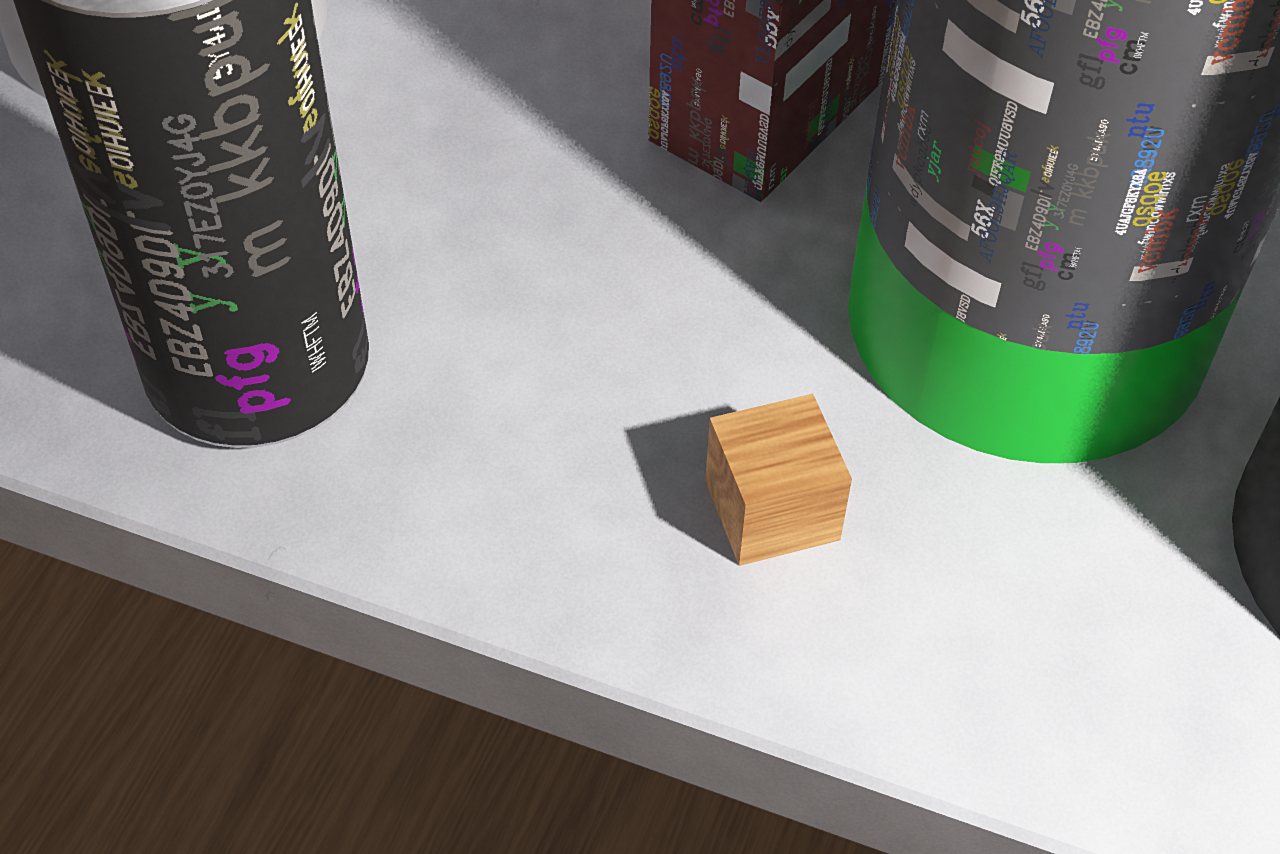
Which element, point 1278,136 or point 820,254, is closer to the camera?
point 1278,136

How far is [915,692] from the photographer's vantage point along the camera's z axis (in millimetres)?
378

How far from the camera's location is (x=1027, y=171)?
0.346 metres

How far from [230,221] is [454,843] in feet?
2.431

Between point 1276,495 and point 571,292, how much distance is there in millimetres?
171

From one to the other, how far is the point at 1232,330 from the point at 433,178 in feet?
0.668

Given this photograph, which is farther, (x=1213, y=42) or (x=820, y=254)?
(x=820, y=254)

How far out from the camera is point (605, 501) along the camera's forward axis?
15.97 inches

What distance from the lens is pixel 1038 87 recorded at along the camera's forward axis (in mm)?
330

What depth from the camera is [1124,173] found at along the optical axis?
339 mm

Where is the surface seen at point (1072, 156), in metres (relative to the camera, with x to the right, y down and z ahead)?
(0.081, -0.051, 0.338)

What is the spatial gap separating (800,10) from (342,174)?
12.7 centimetres

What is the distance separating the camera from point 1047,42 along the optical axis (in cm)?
32.2

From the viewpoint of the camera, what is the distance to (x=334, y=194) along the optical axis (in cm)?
37.4

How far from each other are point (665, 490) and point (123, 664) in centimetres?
77.8

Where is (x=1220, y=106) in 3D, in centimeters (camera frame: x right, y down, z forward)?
(10.5, -5.8, 32.6)

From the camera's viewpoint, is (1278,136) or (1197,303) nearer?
(1278,136)

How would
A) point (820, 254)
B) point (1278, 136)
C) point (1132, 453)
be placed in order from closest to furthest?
point (1278, 136) < point (1132, 453) < point (820, 254)

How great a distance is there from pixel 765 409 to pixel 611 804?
0.699 m

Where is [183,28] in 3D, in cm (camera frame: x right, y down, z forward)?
(-7.9, -6.9, 31.2)

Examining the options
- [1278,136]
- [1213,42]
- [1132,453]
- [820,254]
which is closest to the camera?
[1213,42]

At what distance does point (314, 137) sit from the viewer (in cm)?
35.5

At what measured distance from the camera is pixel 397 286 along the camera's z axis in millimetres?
443
